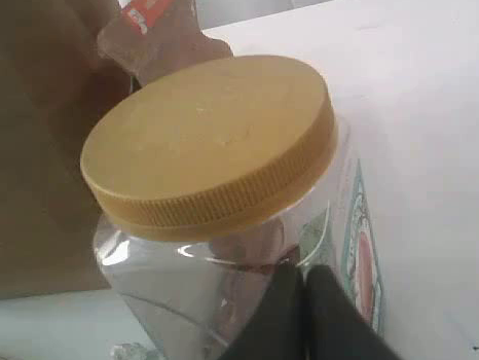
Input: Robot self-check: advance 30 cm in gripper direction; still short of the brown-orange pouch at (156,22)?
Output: No.
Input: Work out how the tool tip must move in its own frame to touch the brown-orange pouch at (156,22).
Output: 7.0 cm to the left, 5.0 cm up and 17.8 cm forward.
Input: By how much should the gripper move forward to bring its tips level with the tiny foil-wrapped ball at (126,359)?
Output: 15.4 cm.
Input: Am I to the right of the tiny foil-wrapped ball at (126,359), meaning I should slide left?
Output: Yes.
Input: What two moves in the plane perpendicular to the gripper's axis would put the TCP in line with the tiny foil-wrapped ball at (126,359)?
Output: 10.1 cm to the left and 14.9 cm down.
